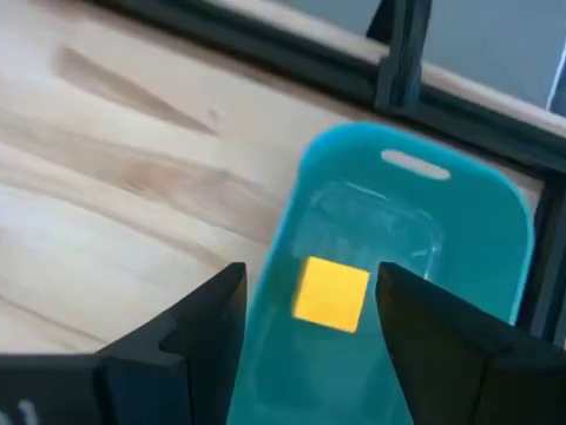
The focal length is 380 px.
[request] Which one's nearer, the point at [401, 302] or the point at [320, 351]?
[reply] point at [401, 302]
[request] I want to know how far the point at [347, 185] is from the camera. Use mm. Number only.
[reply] 218
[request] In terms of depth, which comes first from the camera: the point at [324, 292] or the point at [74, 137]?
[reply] point at [324, 292]
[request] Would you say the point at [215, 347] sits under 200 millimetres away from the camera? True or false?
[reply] true
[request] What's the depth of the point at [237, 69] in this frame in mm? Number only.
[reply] 230
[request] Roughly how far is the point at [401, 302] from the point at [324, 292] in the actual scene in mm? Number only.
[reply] 91
